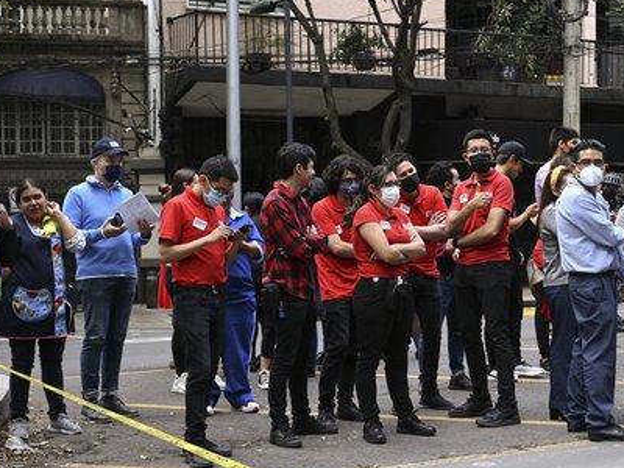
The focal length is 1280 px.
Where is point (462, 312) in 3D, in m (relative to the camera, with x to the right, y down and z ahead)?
(1.12, 0.59, 9.51)

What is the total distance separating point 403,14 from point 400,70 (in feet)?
4.10

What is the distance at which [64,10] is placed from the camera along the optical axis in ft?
86.7

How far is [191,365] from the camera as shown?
8.33m

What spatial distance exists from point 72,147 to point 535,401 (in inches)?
717

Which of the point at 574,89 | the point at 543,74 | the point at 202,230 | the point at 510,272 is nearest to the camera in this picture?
the point at 202,230

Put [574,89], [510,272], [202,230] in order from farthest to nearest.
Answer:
1. [574,89]
2. [510,272]
3. [202,230]

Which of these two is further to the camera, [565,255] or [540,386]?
[540,386]

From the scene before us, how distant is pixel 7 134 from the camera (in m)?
26.8

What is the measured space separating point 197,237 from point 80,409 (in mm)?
2499

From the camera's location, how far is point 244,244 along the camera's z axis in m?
9.43

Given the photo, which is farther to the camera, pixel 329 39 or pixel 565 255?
pixel 329 39

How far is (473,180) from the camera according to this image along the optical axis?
9393 mm

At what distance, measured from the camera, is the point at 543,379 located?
11884mm

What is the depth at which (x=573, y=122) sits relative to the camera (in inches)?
940

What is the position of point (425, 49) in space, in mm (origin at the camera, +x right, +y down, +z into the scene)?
(2457, -4014, 27848)

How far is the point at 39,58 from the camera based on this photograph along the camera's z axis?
1031 inches

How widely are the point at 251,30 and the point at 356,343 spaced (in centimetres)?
1791

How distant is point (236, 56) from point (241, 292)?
12764 millimetres

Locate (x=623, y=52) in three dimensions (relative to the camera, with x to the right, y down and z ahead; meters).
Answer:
(7.31, -4.28, 29.85)

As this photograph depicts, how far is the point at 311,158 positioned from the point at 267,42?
1764 centimetres

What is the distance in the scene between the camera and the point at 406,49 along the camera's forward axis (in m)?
24.1

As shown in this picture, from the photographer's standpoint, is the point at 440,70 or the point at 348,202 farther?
the point at 440,70
